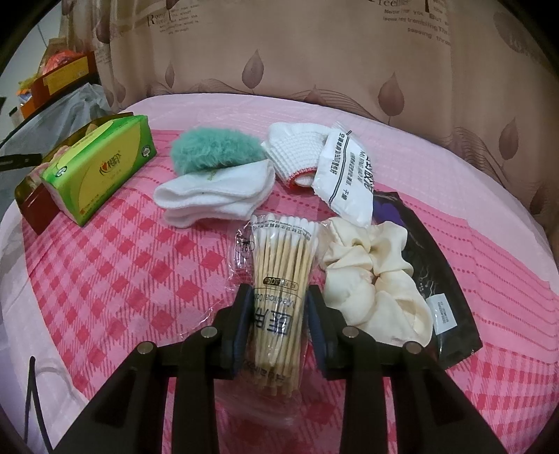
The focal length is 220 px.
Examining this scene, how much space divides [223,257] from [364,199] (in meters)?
0.112

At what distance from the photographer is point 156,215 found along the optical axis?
166mm

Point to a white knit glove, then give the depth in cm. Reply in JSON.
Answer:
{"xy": [297, 153], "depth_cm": 17.9}

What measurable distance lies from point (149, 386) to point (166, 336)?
0.066 metres

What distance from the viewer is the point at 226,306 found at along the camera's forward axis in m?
0.120

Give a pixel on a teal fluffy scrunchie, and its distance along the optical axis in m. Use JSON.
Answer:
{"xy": [213, 150], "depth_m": 0.152}

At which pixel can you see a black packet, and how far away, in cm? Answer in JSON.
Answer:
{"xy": [440, 286], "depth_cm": 11.0}

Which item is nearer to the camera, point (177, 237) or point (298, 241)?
point (298, 241)

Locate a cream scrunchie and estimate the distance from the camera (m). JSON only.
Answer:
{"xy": [374, 276], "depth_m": 0.117}

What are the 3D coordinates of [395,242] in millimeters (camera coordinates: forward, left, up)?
(120, -72, -4)

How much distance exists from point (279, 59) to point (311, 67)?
6.8cm

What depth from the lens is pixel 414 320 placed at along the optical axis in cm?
9.5

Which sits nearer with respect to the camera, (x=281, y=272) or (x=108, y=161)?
(x=281, y=272)

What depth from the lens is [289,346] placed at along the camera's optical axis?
93 millimetres

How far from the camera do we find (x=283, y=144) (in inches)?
7.28

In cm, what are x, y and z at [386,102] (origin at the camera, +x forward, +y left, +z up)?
(29.1, -18.8, 23.3)

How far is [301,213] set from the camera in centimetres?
17.0

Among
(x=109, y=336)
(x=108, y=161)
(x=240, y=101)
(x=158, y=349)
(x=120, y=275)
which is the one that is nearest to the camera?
(x=158, y=349)

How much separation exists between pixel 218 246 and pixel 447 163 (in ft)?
1.137

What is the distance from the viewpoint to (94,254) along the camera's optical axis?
0.135 metres

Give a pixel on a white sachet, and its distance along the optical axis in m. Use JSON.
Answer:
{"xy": [346, 182], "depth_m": 0.153}

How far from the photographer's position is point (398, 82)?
0.246m
